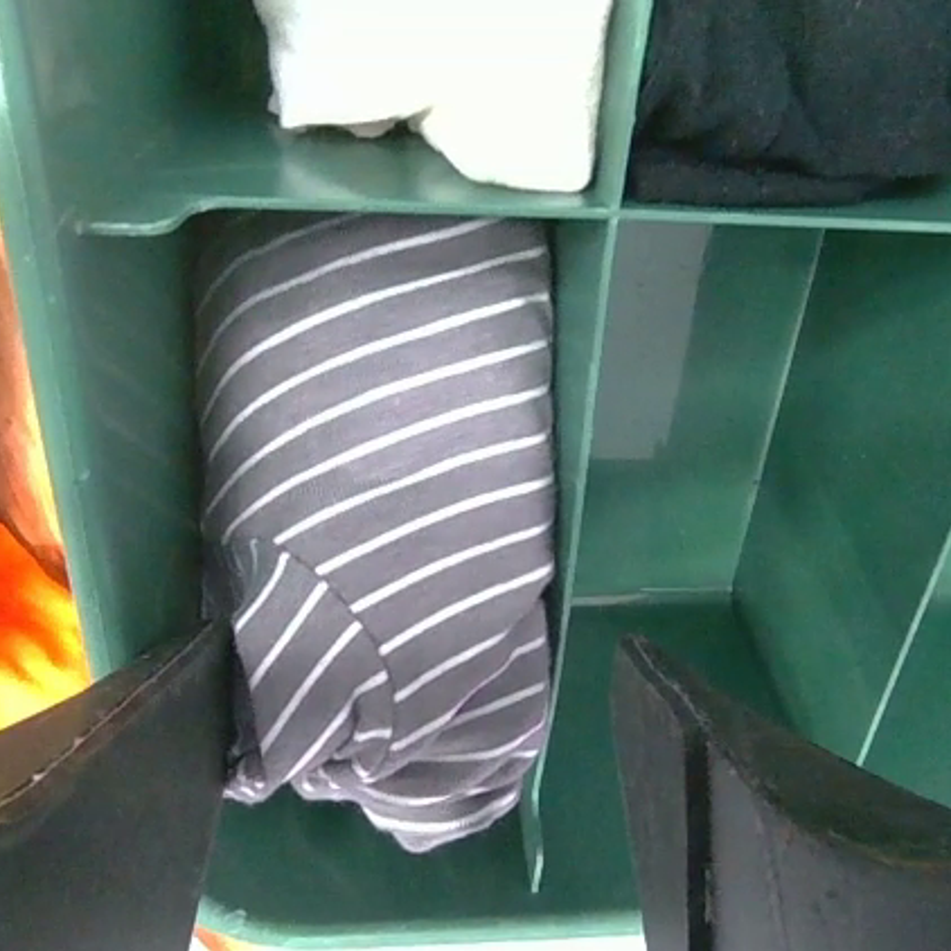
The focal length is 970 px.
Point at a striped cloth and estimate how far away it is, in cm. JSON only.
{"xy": [372, 314], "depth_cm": 13.0}
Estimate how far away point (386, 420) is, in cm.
13.1
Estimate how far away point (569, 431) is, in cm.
13.6
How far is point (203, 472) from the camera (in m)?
0.153
